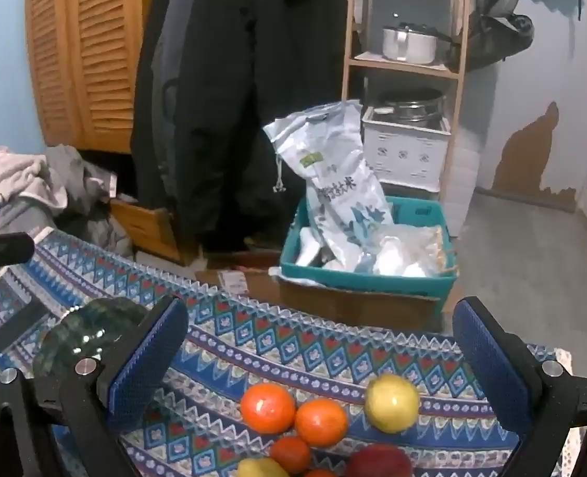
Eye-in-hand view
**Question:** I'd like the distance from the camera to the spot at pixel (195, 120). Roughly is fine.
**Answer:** 62 centimeters

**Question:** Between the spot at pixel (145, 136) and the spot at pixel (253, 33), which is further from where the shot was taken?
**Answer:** The spot at pixel (145, 136)

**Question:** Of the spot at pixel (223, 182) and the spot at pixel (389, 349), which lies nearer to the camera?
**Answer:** The spot at pixel (389, 349)

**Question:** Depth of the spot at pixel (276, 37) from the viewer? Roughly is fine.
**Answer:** 59 centimeters

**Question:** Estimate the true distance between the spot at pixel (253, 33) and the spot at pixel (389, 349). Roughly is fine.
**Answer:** 66 centimeters

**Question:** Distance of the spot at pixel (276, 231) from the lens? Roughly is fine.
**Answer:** 101 centimeters

